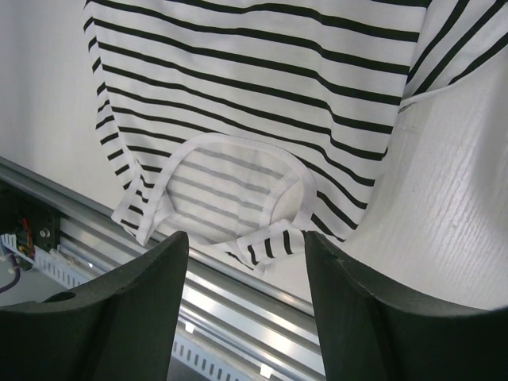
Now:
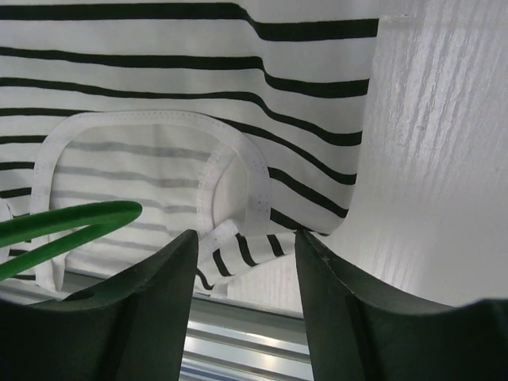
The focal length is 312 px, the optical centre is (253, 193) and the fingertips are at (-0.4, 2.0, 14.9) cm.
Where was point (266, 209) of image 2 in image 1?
[309, 214]
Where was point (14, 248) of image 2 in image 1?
[133, 205]
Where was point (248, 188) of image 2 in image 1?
[301, 200]
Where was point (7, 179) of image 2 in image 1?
[150, 159]
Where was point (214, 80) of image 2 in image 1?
[302, 134]
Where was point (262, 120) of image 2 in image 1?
[321, 162]
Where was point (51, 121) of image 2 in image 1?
[194, 133]
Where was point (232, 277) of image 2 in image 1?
[273, 260]
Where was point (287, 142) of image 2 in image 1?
[332, 178]
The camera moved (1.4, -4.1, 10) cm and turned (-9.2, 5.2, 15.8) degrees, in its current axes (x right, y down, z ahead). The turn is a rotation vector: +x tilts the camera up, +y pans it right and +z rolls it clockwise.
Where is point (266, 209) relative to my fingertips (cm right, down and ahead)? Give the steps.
In image 1: (309, 214)
Lens distortion: small
Without the rotation = (309, 214) rotated by (9.2, -5.2, -15.8) degrees = (277, 152)
Disparity in y = 152 - 209 = -57 px
Pixels from centre = 152 - 193 = -41 px
Depth = (focal length * move down - pixels from centre * move ahead) / disparity = (312 * (-4.1) - (-41) * 10) / (-57) = (-1279.2 - (-410)) / (-57) = -869.2 / (-57) = 15.2 cm
Right of the camera = (x - centre x) * depth / focal length = (266 - 253) * 15.2 / 312 = 0.6 cm
Down from the camera = (y - centre y) * depth / focal length = (209 - 193) * 15.2 / 312 = 0.8 cm
From the fingertips = (right, down, depth) - fingertips = (0.6, 0.8, 15.2) - (-0.4, 2.0, 14.9) = (1.0, -1.2, 0.3) cm
Between the fingers? maybe
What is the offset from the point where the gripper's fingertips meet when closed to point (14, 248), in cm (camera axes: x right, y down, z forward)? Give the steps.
In image 1: (133, 205)
Lens distortion: small
Without the rotation = (133, 205) rotated by (9.2, -5.2, -15.8) degrees = (101, 192)
Disparity in x = 101 - 14 = 87 px
Pixels from centre = 101 - 253 = -152 px
Depth = (focal length * move right - pixels from centre * move ahead) / disparity = (312 * 1.4 - (-152) * 10) / 87 = (436.8 - (-1520)) / 87 = 1956.8 / 87 = 22.5 cm
Right of the camera ~ -17.5 cm
Down from the camera ~ 4.1 cm
From the fingertips = (right, down, depth) - fingertips = (-17.5, 4.1, 22.5) - (-0.4, 2.0, 14.9) = (-17.1, 2.1, 7.6) cm
Between the fingers? no
